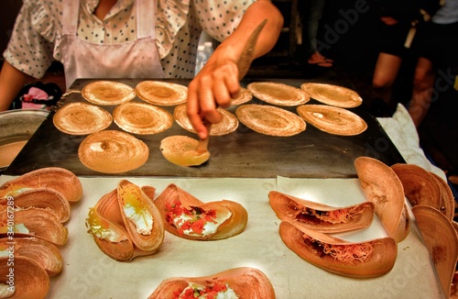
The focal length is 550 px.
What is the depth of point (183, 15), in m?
0.878
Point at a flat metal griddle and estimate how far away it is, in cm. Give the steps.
Pixel: (222, 150)
Edges: (24, 148), (398, 150)
Size in pixels = sqrt((398 - 24)^2 + (150 - 148)^2) = 374 px
True size ≈ 51.1 cm
Distance = focal length * true size / size in pixels = 550 * 51.1 / 374 = 75.1 cm
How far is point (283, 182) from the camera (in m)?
0.714
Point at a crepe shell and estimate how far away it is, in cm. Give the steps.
Pixel: (341, 252)
Edges: (281, 238), (394, 263)
Size in pixels = sqrt((394 - 281)^2 + (263 - 238)^2) = 116 px
True size ≈ 12.8 cm
Distance = focal length * true size / size in pixels = 550 * 12.8 / 116 = 60.7 cm
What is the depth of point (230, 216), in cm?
65.2
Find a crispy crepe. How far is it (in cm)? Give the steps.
Pixel: (270, 120)
Edges: (235, 112), (304, 127)
Size in pixels = sqrt((304 - 235)^2 + (127 - 112)^2) = 71 px
True size ≈ 10.5 cm
Distance = focal length * true size / size in pixels = 550 * 10.5 / 71 = 81.3 cm
